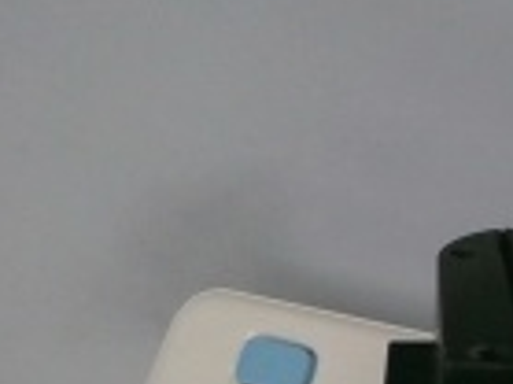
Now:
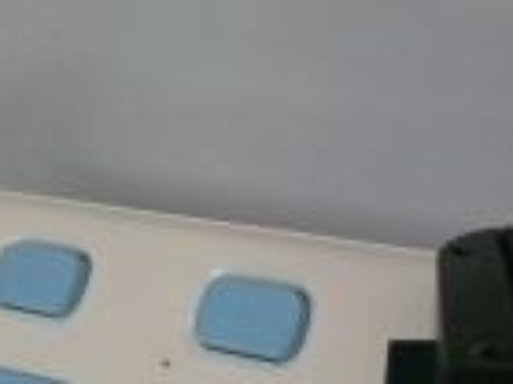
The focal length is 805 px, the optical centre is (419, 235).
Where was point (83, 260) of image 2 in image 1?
[310, 354]
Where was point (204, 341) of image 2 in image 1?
out of view
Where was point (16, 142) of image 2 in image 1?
[222, 237]
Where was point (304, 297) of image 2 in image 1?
out of view
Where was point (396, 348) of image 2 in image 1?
on the gripper
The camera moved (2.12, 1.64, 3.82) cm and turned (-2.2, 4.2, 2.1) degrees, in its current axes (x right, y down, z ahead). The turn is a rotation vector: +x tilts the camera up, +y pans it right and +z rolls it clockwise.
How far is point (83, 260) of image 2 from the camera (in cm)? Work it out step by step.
In image 1: (310, 354)
Lens distortion: small
Corrected for the turn = (310, 354) rotated by (2.2, -4.2, -2.1) degrees = (254, 329)
Disparity in x = 254 − 83 = 171 px
Pixels from centre = 254 − 419 = -165 px
Depth = (focal length × move right − pixels from centre × move ahead) ÷ disparity = (805 × 2.12 − (-165) × 3.82) ÷ 171 = (1706.6 − (-630.3)) ÷ 171 = 2336.9 ÷ 171 = 13.7 cm
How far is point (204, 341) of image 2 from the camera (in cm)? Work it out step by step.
In image 1: out of view, so can't triangulate
Depth ≈ 12.4 cm
